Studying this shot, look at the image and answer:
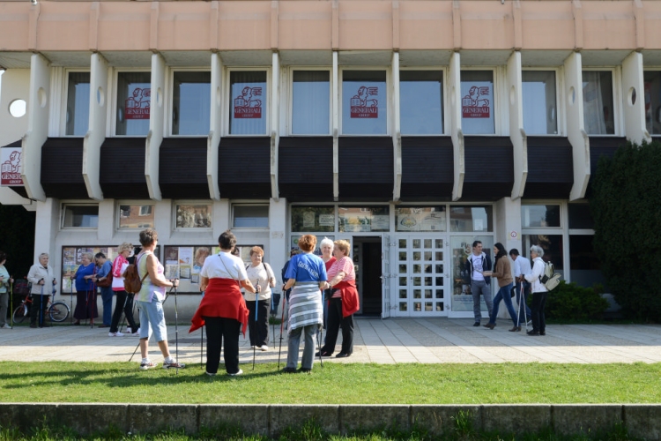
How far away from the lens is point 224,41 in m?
16.5

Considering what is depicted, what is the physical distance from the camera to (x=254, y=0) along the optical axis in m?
16.8

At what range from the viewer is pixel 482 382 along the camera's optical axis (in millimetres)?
6949

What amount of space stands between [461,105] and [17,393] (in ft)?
45.6

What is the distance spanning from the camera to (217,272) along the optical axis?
731cm

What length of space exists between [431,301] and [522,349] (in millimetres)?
7414

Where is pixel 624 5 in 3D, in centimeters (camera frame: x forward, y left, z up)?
(1655, -818, 597)

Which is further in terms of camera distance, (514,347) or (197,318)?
(514,347)

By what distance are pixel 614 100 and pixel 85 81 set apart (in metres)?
15.8

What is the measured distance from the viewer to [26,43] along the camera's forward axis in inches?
654

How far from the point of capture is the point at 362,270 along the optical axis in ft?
69.6

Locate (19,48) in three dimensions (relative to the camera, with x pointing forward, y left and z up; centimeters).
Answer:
(1661, 868, 482)

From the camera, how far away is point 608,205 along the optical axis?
15.5 metres

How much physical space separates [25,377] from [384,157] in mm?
11185

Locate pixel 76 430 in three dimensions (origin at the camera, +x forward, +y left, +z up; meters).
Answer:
(5.75, 2.46, -2.03)

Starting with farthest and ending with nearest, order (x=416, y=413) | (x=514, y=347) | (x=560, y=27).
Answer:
1. (x=560, y=27)
2. (x=514, y=347)
3. (x=416, y=413)

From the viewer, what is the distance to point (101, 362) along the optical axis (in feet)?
28.8

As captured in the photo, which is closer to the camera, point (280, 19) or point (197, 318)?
point (197, 318)

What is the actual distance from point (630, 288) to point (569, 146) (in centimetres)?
416

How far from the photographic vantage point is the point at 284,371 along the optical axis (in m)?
7.77

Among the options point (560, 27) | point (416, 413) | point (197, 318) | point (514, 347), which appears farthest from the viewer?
point (560, 27)

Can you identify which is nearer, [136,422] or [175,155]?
[136,422]

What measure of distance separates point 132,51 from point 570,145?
1258cm
